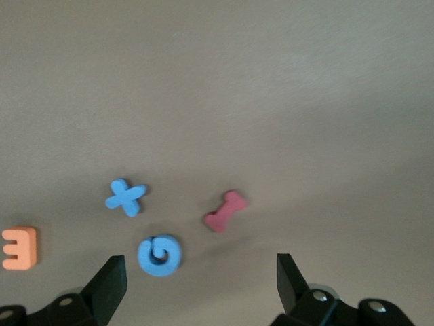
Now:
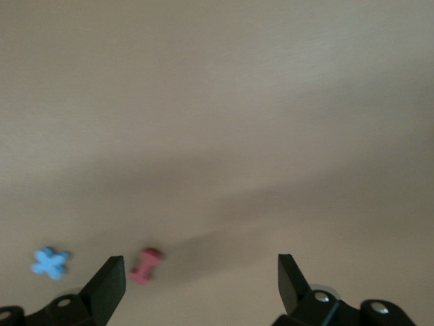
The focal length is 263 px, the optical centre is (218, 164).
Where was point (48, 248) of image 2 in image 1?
[123, 180]
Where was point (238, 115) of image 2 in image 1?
[355, 20]
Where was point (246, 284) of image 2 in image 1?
[355, 230]
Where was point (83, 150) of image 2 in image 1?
[172, 59]
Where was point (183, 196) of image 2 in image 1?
[287, 118]
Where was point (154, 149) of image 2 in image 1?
[257, 60]
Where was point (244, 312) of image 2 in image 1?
[351, 265]
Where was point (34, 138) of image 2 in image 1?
[116, 45]
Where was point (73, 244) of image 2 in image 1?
[153, 176]
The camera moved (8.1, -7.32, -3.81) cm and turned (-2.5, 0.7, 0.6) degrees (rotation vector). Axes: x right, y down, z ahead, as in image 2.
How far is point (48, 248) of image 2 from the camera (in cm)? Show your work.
Match in image 1: (123, 180)
Lens distortion: small
Corrected for the turn = (123, 180) rotated by (2.5, -0.7, -0.6) degrees = (120, 170)
Parallax in y = 170 - 248 = -78 px
Pixels from centre = 170 - 164 = 6 px
Depth = (focal length * move down - pixels from centre * move ahead) / parallax = (263 * (-7.32) - 6 * (-3.81)) / (-78) = (-1925.16 - (-22.86)) / (-78) = -1902.3 / (-78) = 24.4 cm
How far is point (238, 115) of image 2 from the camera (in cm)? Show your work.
Match in image 1: (355, 20)
Lens distortion: small
Corrected for the turn = (355, 20) rotated by (2.5, -0.7, -0.6) degrees = (353, 4)
Parallax in x = 353 - 238 = 115 px
Pixels from centre = 353 - 218 = 135 px
Depth = (focal length * move right - pixels from centre * move ahead) / parallax = (263 * 8.1 - 135 * (-3.81)) / 115 = (2130.3 - (-514.35)) / 115 = 2644.65 / 115 = 23.0 cm
